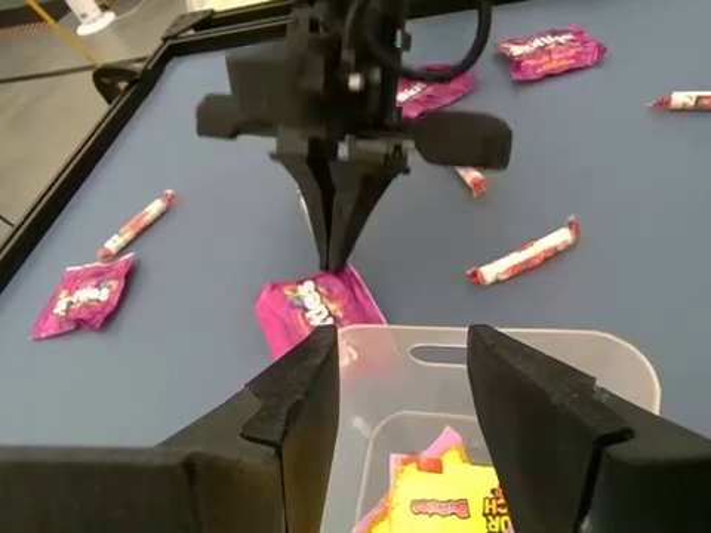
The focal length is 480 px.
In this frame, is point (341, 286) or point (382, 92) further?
point (341, 286)

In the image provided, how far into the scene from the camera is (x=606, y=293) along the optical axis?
284mm

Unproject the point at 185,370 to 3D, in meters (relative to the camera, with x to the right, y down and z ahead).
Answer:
(-0.118, 0.073, 0.334)

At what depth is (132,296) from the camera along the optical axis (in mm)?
393

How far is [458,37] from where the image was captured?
1.627ft

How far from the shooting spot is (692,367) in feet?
0.810

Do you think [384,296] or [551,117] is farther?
[551,117]

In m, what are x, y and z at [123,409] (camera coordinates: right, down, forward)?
(-0.160, 0.098, 0.329)

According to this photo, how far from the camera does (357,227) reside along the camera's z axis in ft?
0.982

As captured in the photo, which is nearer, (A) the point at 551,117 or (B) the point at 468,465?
(B) the point at 468,465

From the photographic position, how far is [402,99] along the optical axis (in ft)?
1.477

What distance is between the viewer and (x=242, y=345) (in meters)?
0.334

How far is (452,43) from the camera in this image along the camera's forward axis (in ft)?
1.609

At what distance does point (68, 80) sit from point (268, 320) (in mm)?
3397

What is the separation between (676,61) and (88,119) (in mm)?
2843

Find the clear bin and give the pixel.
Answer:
(578,363)

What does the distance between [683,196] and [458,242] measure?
0.147 meters

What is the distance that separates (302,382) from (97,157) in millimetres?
567
